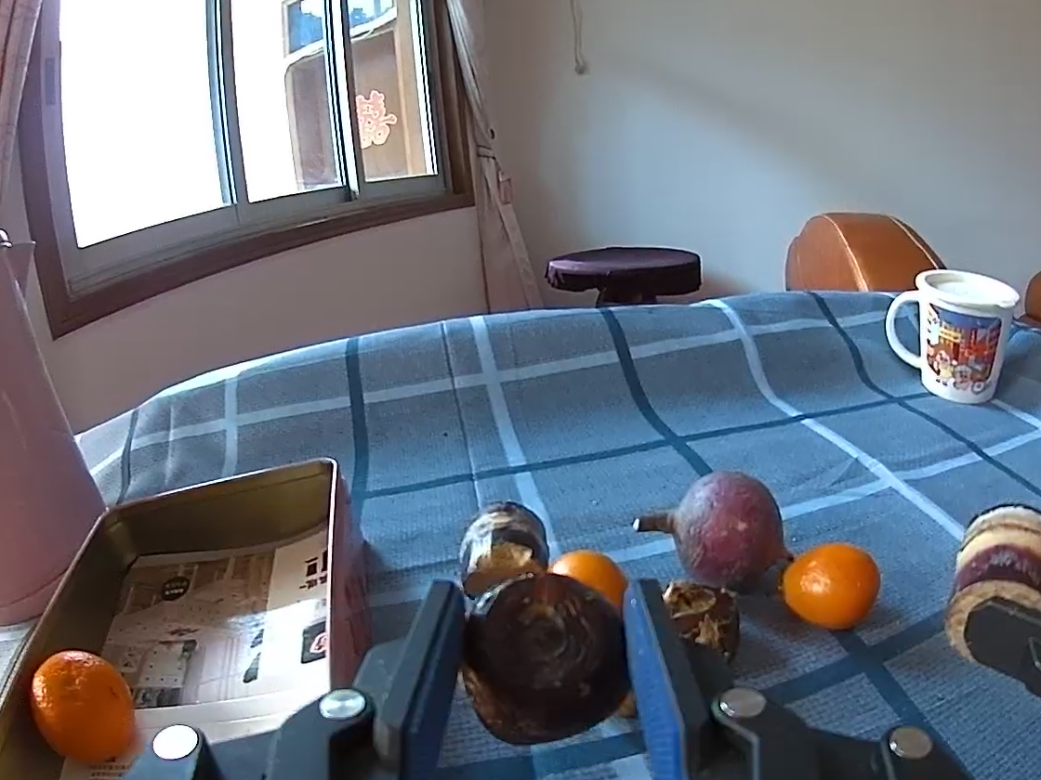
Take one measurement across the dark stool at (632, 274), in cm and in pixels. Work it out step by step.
Actual size: about 58.3 cm
Edges: (547, 279), (700, 271)
Size in pixels = sqrt((700 - 547)^2 + (279 - 271)^2) = 153 px
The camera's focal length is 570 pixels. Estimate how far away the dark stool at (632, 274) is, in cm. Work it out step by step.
Depth = focal length * actual size / size in pixels = 570 * 58.3 / 153 = 217.2 cm
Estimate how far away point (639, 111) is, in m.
2.175
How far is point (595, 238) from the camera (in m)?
2.518
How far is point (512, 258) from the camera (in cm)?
238.1
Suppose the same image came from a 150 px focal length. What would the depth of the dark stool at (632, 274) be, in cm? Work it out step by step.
Depth = focal length * actual size / size in pixels = 150 * 58.3 / 153 = 57.2 cm
